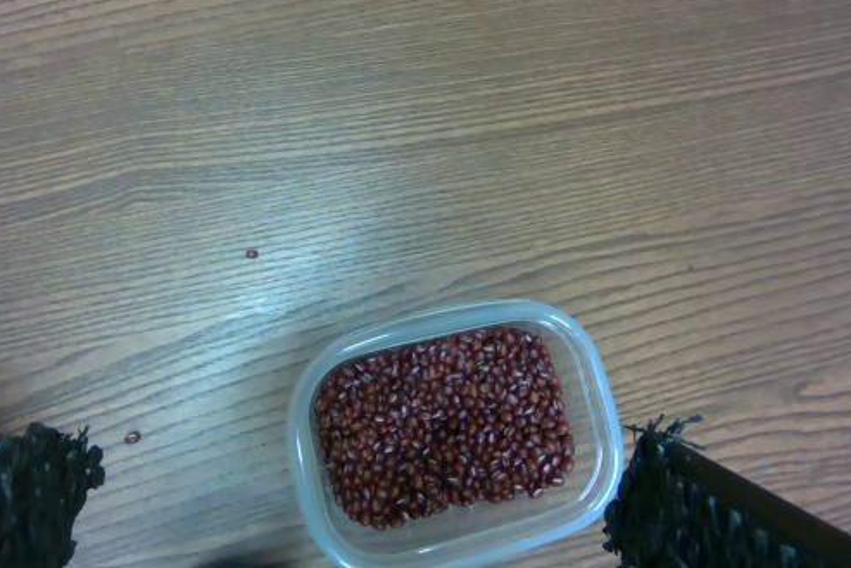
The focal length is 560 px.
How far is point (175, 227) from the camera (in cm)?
33.9
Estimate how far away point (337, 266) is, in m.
0.34
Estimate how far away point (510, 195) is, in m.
0.36
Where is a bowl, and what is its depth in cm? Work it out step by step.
Position in the image: (470, 536)
Edges: (293, 476), (612, 400)
Span in pixels = √((612 − 293)² + (476 − 400)²) = 328 px
True span ≈ 15.8 cm
Depth = focal length × true span / span in pixels = 560 × 15.8 / 328 = 27.0 cm
